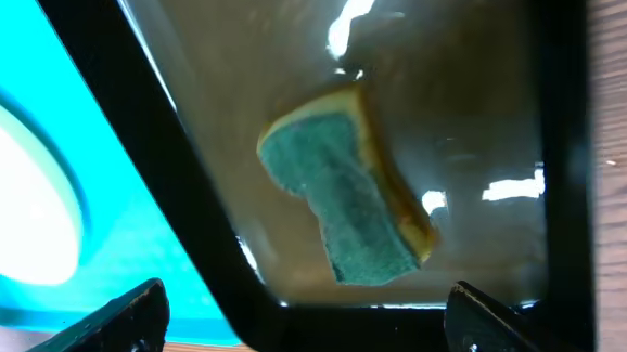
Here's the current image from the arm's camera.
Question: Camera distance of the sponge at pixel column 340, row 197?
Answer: Its depth is about 18.6 cm.

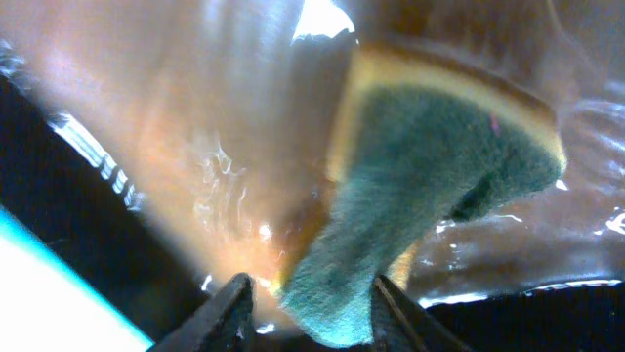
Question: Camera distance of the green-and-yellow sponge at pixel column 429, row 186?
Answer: Its depth is about 8.5 cm.

